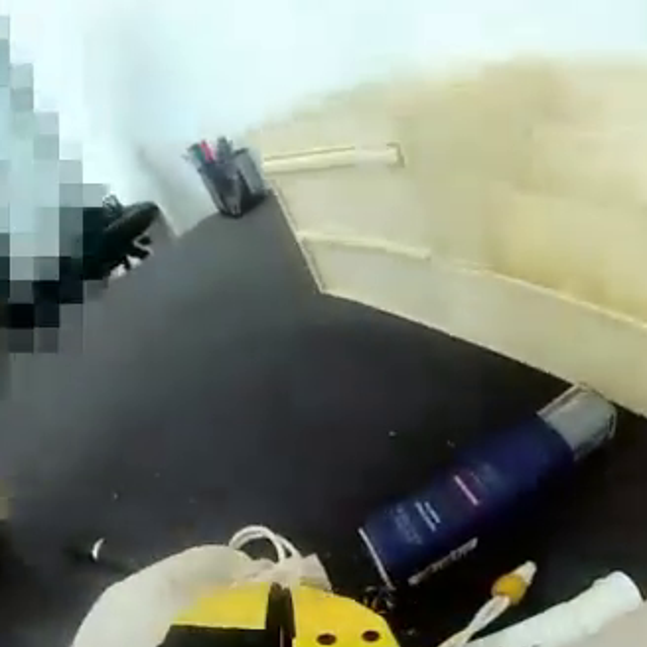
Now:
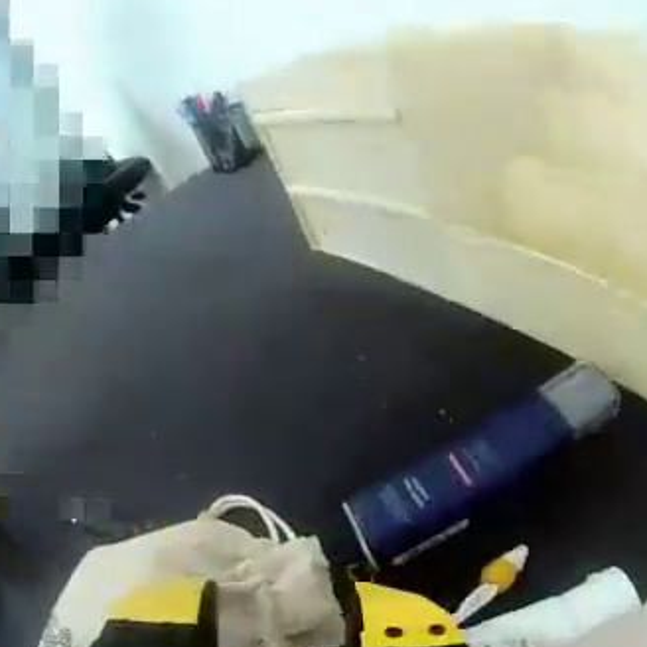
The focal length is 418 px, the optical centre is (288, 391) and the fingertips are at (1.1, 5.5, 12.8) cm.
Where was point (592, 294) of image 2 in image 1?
[586, 320]
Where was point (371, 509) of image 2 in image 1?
[386, 534]
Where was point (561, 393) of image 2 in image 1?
[560, 416]
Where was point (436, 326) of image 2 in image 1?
[439, 359]
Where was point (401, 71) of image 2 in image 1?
[403, 117]
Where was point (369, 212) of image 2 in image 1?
[375, 254]
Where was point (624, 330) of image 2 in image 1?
[618, 351]
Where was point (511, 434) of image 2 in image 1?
[514, 457]
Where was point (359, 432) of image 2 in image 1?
[370, 463]
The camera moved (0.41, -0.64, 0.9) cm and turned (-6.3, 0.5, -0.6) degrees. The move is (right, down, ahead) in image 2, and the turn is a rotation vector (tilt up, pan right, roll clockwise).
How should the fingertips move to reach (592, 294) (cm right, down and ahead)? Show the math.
In image 1: (586, 320)
Lens distortion: too large to triangulate
Depth ≈ 14.3 cm
Right of the camera ≈ 13.3 cm
Down from the camera ≈ -4.2 cm
From the fingertips = (right, down, depth) - fingertips = (13.3, -4.2, 14.3) - (1.1, 5.5, 12.8) = (12.2, -9.7, 1.5) cm
Between the fingers? no
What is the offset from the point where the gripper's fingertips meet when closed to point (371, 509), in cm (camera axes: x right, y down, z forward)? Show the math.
In image 1: (386, 534)
Lens distortion: too large to triangulate
Depth ≈ 14.1 cm
Right of the camera ≈ 2.9 cm
Down from the camera ≈ 4.2 cm
From the fingertips = (right, down, depth) - fingertips = (2.9, 4.2, 14.1) - (1.1, 5.5, 12.8) = (1.8, -1.3, 1.3) cm
Between the fingers? maybe
